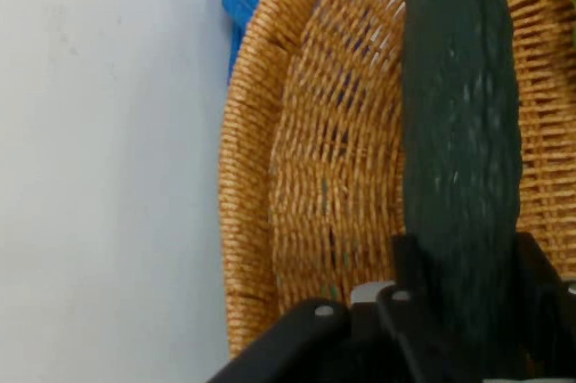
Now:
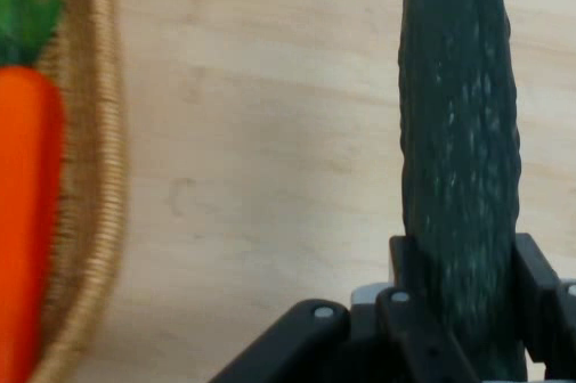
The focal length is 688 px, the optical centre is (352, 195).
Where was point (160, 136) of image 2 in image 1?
out of view
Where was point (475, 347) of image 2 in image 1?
moved
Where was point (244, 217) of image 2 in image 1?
out of view
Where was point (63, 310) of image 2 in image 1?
out of view
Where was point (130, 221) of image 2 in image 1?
out of view
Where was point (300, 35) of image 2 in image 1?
out of view
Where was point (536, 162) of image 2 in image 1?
out of view
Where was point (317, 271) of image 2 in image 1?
out of view
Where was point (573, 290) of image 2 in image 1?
on the gripper
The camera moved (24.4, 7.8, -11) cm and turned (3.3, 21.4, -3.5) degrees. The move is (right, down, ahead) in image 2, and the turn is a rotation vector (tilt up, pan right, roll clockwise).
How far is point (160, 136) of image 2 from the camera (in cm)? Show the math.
Match in image 1: out of view, so can't triangulate
Depth by eye ≈ 38.5 cm
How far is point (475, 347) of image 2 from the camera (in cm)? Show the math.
Match in image 1: it moved, so can't triangulate
Depth by eye ≈ 16.9 cm
